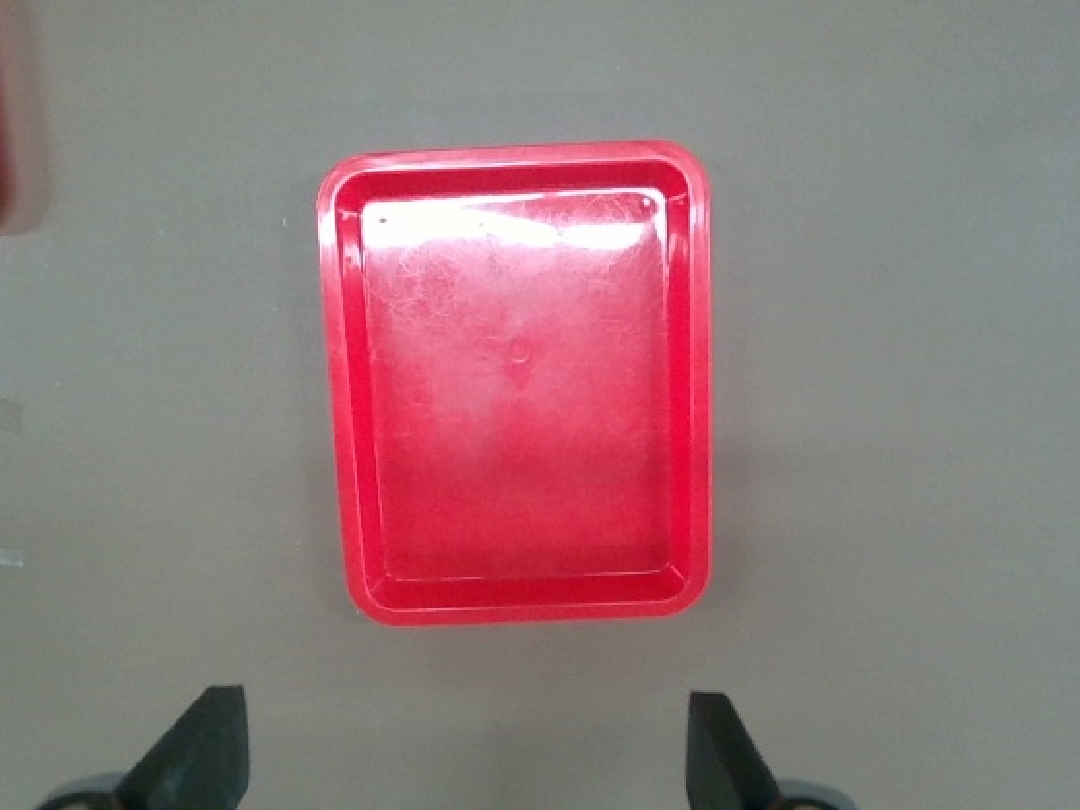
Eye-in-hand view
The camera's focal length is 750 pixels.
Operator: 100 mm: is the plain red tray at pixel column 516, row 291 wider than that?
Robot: yes
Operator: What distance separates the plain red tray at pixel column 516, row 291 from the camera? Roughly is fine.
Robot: 54 cm
